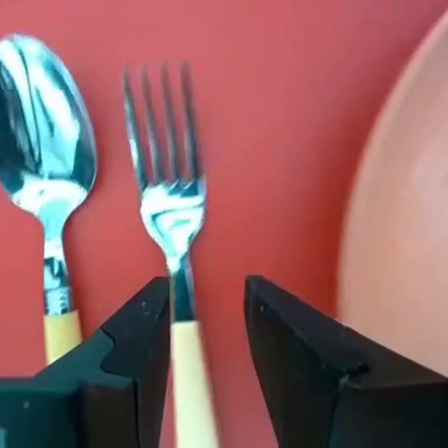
Before approaching the fork at [173, 224], the arm must first move 0.7 cm to the left and 0.0 cm up.
Relative to where the gripper currently aims, the spoon at [41, 137] lies 5.9 cm to the left and 3.5 cm up.
The distance from the camera to the spoon at [41, 137] comes out to 15.8 cm.
